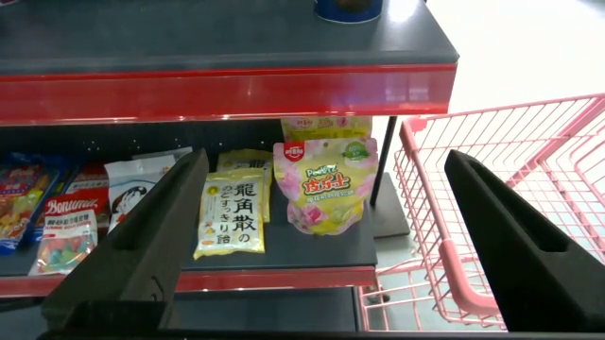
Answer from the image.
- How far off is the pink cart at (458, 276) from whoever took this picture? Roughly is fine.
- 13 inches.
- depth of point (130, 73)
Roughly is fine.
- 11 inches.
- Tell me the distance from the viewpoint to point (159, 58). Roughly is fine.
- 11 inches.
